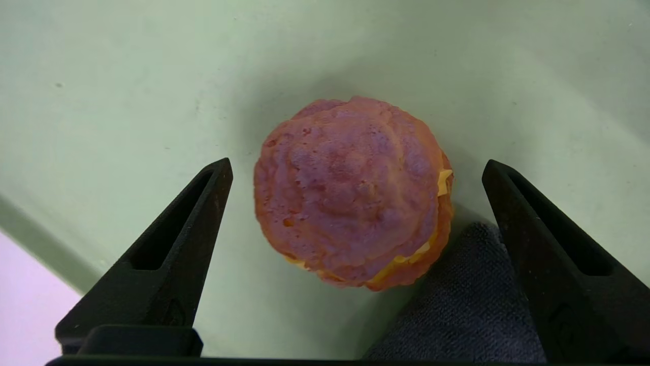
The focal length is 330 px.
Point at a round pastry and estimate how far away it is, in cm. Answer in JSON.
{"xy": [351, 193], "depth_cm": 9.5}
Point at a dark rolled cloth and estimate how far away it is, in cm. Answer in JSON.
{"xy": [456, 305], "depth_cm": 12.4}
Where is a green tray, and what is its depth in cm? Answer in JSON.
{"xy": [126, 77], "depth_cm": 16.4}
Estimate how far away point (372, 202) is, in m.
0.10
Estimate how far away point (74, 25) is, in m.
0.16
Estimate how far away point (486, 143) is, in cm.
14.0
